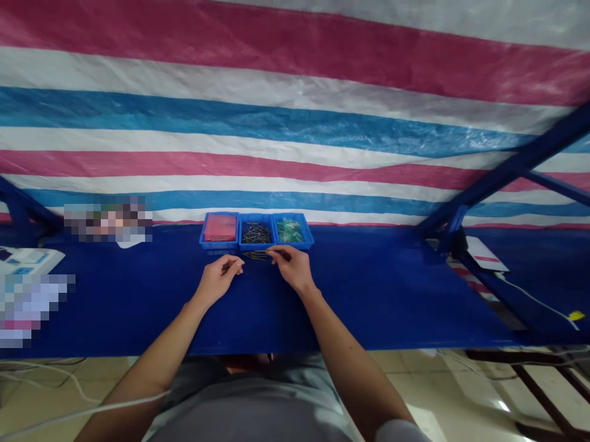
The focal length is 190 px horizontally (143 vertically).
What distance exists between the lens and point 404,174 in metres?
0.55

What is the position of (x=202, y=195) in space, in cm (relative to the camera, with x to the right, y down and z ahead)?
(-25.5, -9.2, 49.4)

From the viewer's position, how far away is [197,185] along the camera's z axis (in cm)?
46.3

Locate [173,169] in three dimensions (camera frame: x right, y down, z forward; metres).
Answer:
(-0.296, -0.167, 0.423)

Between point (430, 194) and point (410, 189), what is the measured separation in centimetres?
5.9

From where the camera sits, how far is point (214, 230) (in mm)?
485

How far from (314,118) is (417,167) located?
302 mm

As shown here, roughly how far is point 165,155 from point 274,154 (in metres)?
0.25

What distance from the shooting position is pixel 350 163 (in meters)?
0.46

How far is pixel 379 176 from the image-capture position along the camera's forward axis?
21.40 inches

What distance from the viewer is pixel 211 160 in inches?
16.89

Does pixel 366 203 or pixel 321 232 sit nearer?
pixel 366 203

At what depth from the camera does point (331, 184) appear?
561mm

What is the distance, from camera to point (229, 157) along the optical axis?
1.409 feet

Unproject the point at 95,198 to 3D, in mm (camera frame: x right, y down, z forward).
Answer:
(-471, -71, 377)

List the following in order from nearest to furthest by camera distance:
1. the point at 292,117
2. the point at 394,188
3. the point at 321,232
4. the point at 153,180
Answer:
the point at 292,117 → the point at 153,180 → the point at 394,188 → the point at 321,232

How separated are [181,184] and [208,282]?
322 mm

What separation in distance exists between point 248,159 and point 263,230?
0.26m

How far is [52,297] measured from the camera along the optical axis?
1.087 ft

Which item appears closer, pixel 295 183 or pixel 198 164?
pixel 198 164

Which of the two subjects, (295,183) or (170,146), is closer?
(170,146)

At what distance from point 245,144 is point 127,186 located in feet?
1.04

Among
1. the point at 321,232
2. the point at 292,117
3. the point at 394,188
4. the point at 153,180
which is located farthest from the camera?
the point at 321,232
